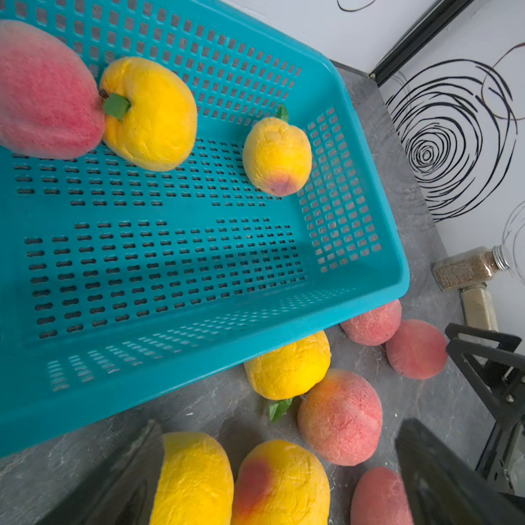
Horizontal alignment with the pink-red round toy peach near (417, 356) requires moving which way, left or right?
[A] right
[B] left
A
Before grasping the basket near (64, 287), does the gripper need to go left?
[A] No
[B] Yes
B
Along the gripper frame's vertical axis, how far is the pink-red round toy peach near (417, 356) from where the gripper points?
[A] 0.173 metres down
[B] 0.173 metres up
A
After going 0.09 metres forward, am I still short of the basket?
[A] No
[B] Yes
B
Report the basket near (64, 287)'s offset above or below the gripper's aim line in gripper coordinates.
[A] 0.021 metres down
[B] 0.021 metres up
A
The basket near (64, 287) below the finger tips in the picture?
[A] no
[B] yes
A
